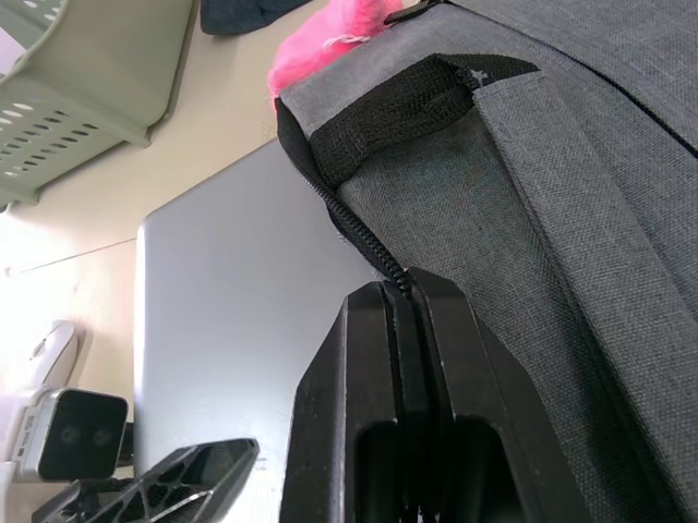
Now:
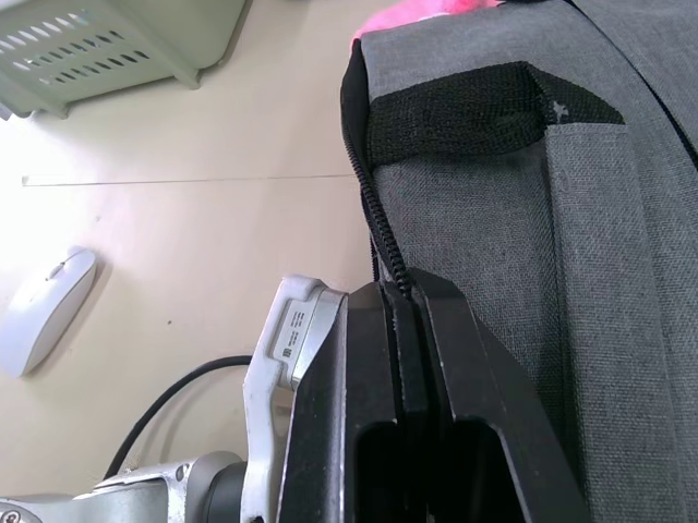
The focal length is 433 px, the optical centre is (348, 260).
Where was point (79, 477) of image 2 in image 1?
out of view
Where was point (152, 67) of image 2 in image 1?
[103, 136]
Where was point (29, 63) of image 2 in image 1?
out of view
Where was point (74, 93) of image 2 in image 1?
[40, 178]
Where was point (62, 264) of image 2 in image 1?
[44, 340]
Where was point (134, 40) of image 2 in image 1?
[80, 115]
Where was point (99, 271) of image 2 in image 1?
[81, 341]
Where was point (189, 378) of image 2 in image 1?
hidden
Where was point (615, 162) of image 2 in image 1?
moved
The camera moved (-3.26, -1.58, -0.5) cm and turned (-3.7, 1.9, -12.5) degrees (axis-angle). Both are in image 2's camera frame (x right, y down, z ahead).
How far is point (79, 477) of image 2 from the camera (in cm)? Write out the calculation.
Match in image 1: out of view, so can't triangulate
Depth by eye ~ 26.4 cm
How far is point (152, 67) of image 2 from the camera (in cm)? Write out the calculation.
Match in image 1: (103, 136)
Lens distortion: small
Corrected for the turn = (103, 136) rotated by (3.7, -1.9, 12.5) degrees = (115, 48)
Disparity in x = 115 - 152 = -37 px
Pixels from centre = 115 - 348 = -233 px
Depth = (focal length * move right - pixels from centre * move ahead) / disparity = (433 * (-3.26) - (-233) * (-0.5)) / (-37) = (-1411.58 - 116.5) / (-37) = -1528.08 / (-37) = 41.3 cm
